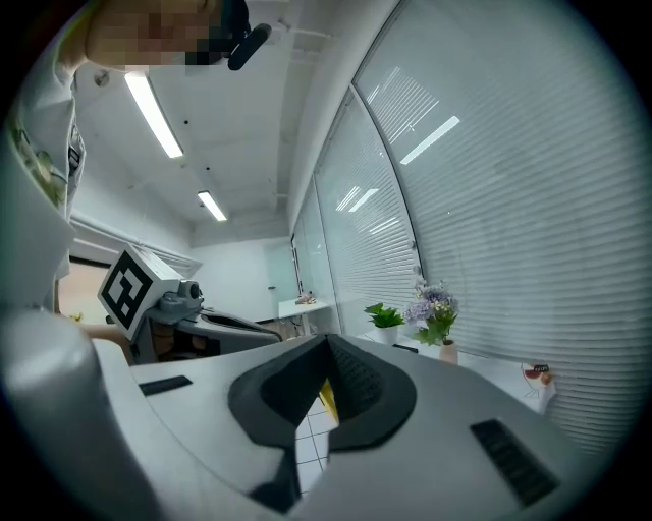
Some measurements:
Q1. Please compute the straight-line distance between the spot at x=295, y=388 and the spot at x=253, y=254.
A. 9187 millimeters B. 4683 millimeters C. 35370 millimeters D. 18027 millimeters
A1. B

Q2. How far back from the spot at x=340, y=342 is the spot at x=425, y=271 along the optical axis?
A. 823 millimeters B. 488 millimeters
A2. B

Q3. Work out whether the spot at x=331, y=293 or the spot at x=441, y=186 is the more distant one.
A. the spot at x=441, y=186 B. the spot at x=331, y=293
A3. B

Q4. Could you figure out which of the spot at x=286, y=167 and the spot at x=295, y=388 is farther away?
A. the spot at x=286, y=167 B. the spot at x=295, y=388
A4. A

